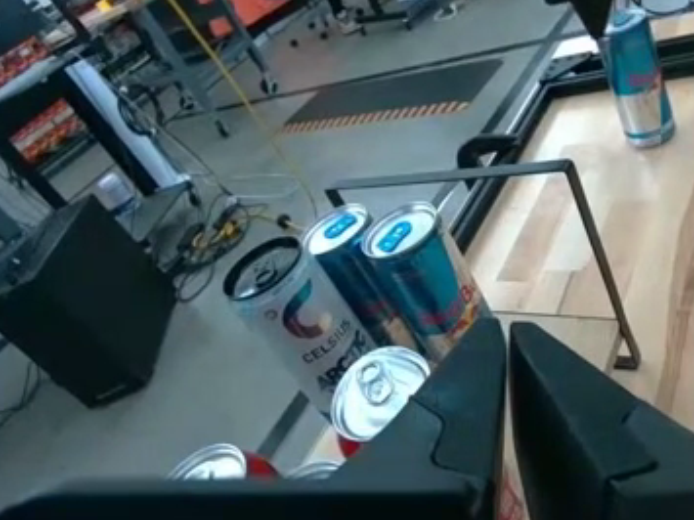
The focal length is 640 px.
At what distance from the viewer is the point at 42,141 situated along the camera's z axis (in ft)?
15.547

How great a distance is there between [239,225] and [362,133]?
0.769 metres

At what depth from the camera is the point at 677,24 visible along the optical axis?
78.9 cm

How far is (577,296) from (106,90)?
3.303 metres

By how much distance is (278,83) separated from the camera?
4.657 meters

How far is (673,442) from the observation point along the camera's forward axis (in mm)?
61

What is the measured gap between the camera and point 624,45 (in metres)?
0.556

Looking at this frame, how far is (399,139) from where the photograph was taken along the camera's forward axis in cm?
299.9

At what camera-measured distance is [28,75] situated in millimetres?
3018

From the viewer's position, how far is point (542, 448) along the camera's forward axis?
0.079 metres

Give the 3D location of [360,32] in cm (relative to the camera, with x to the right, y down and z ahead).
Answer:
(10.8, -170.9, 472.9)

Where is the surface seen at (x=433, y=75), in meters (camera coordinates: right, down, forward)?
(0.476, -1.020, 3.436)

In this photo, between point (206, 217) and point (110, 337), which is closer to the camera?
point (110, 337)

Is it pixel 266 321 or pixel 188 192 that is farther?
pixel 188 192

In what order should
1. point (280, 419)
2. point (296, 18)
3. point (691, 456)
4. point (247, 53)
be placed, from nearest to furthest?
point (691, 456) < point (280, 419) < point (247, 53) < point (296, 18)

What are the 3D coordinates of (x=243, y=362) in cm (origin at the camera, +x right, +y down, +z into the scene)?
(-33.9, 34.5, 223.4)

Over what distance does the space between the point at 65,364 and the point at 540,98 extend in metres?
2.050

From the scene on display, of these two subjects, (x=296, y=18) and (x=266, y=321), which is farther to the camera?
(x=296, y=18)

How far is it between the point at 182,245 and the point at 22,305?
1.088 m

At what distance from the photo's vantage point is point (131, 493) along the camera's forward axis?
0.123 feet

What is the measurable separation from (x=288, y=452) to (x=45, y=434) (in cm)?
117.6

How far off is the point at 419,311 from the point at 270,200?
281.7 cm

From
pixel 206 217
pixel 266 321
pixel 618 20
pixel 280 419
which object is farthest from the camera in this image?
pixel 206 217
